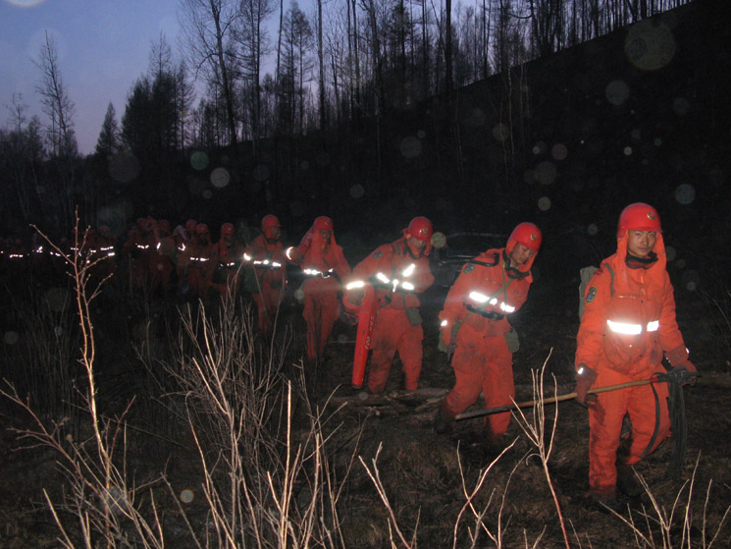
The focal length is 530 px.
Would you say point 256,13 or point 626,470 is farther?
point 256,13

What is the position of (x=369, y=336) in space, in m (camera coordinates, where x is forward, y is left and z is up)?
(5.84, -0.04, -0.69)

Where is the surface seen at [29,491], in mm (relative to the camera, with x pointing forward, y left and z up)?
(4529, 2892, -1869)

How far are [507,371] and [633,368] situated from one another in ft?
3.64

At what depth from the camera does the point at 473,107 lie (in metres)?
29.0

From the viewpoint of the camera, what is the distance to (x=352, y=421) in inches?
210

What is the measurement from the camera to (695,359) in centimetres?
657

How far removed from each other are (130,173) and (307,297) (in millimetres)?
48993

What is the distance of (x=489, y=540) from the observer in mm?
3410

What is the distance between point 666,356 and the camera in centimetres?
357

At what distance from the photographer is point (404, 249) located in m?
5.76

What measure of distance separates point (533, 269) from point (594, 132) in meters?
9.85

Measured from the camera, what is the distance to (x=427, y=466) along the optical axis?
4.35 meters

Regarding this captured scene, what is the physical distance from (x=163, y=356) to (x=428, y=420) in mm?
3406

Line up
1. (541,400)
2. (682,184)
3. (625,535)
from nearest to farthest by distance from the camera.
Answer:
(541,400)
(625,535)
(682,184)

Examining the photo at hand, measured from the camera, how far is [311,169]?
3352cm

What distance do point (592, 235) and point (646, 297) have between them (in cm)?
993

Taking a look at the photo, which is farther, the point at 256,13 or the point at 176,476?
the point at 256,13

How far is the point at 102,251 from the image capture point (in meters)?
13.3

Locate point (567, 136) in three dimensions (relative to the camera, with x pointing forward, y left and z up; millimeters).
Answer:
(19520, -7468, 5112)

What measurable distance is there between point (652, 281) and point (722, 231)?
28.9ft

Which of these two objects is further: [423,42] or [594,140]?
[423,42]

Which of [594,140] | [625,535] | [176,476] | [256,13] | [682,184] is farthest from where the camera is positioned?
[256,13]
